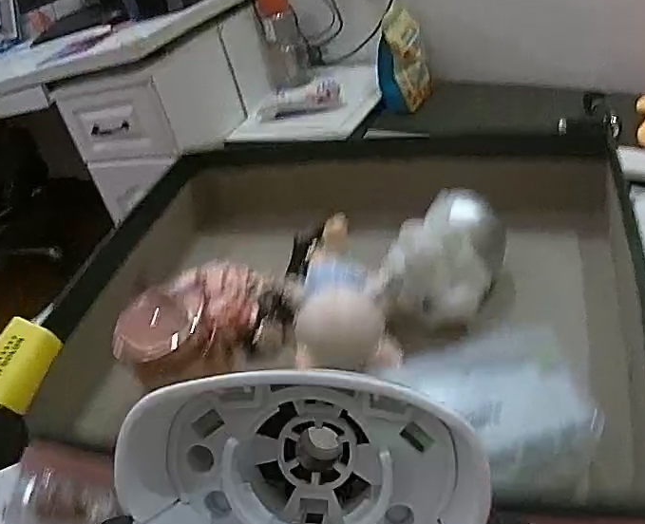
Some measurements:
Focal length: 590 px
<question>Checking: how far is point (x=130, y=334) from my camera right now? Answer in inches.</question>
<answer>9.9</answer>
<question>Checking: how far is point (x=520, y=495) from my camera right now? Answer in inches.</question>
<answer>6.0</answer>
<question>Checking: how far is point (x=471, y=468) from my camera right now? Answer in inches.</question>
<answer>3.2</answer>
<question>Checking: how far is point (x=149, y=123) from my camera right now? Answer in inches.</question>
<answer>44.9</answer>
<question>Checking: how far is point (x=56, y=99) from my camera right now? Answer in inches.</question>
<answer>46.7</answer>
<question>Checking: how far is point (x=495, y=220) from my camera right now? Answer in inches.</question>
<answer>11.2</answer>
